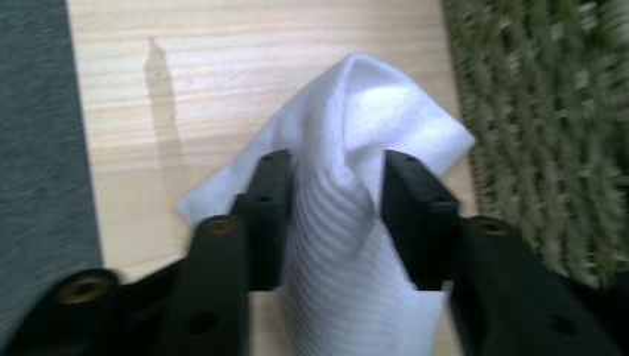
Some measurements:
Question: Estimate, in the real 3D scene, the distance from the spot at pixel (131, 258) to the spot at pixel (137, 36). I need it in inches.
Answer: 3.6 inches

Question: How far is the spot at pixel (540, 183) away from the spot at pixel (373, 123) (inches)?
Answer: 2.6 inches

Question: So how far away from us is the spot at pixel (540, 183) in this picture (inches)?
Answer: 4.7 inches

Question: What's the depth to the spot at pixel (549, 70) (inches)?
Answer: 4.3 inches

